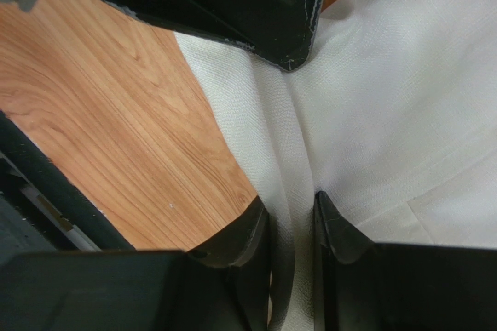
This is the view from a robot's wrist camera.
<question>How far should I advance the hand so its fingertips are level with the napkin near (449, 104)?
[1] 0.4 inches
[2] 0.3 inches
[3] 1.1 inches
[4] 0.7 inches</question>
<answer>[3]</answer>
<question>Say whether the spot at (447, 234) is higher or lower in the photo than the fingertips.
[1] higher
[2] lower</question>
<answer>[2]</answer>
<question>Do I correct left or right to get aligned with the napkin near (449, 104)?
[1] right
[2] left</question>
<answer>[1]</answer>
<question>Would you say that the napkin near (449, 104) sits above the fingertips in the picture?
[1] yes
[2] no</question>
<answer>[1]</answer>
